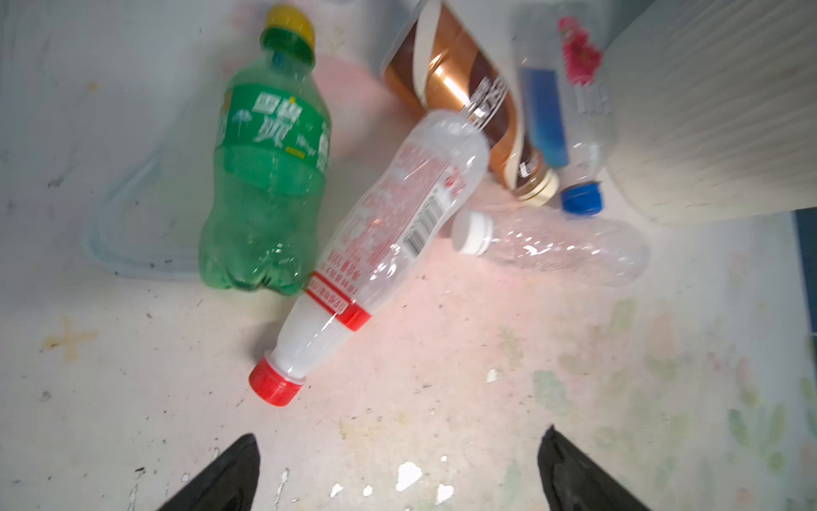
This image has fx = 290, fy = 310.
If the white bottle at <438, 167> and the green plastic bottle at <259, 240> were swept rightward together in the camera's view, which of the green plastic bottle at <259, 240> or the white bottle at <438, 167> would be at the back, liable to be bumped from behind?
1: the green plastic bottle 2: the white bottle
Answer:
1
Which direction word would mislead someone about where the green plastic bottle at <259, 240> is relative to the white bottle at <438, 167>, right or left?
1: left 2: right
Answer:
2
